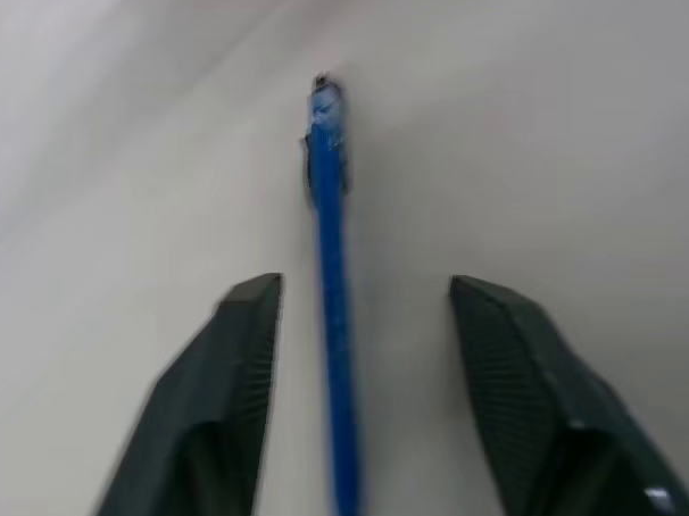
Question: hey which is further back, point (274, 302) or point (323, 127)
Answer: Point (323, 127) is more distant.

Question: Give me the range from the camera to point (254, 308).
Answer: Somewhere near 3.1 inches.

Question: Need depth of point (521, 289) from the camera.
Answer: About 3.5 inches.

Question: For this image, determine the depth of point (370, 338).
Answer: It's roughly 4.1 inches from the lens.

